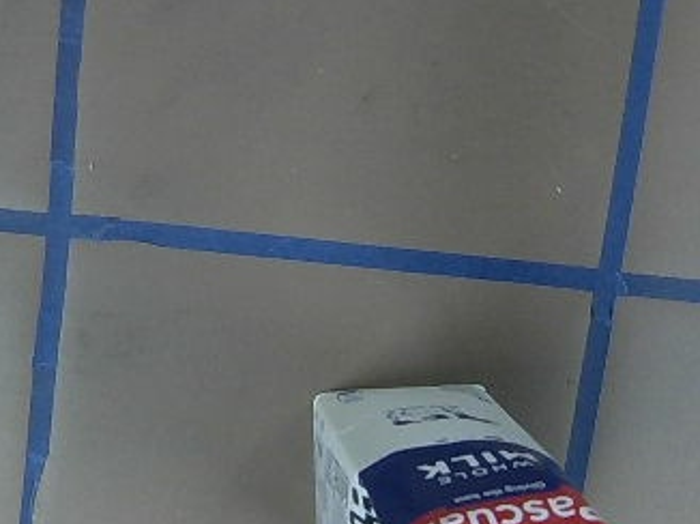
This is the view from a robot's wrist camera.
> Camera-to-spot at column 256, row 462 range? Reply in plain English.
About 43.7cm.
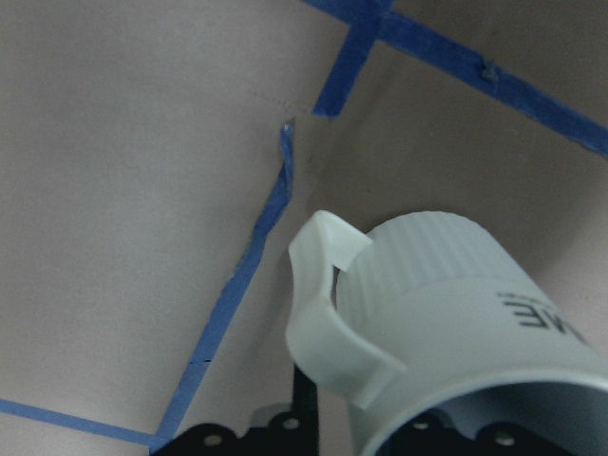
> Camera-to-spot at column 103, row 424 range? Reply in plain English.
About 23.4cm.
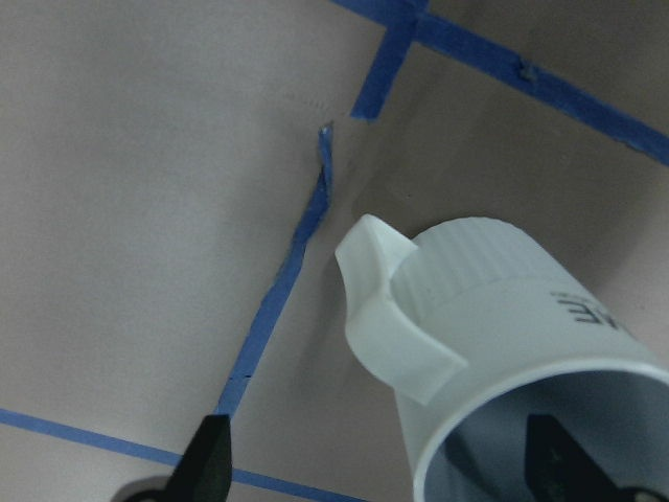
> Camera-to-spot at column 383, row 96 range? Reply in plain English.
About 17.9cm.
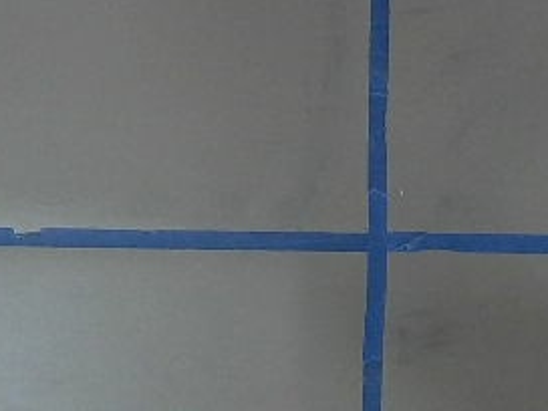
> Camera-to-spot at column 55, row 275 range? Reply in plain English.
About 48.5cm.
